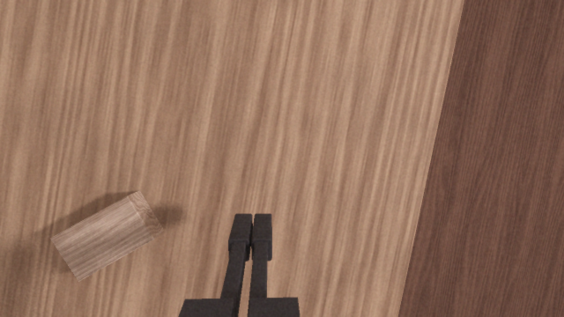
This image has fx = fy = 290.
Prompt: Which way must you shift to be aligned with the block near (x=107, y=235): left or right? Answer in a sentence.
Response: To grasp the block near (x=107, y=235), the jaws have to slide left.

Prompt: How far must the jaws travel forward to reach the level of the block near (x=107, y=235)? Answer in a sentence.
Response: Measured along the approach axis, the fingertips are short of the block near (x=107, y=235) by 0.9 inches.

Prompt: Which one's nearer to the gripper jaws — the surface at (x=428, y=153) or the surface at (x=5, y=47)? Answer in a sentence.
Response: Given the surface at (x=428, y=153) and the surface at (x=5, y=47), the closer one to the gripper is the surface at (x=428, y=153).

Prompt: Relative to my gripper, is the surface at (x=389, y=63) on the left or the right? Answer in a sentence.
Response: For alignment with the surface at (x=389, y=63), the direction of travel is right.

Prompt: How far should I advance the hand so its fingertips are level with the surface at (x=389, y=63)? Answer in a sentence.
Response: Along the tool axis, the surface at (x=389, y=63) sits beyond the tool tip by 3.2 inches.

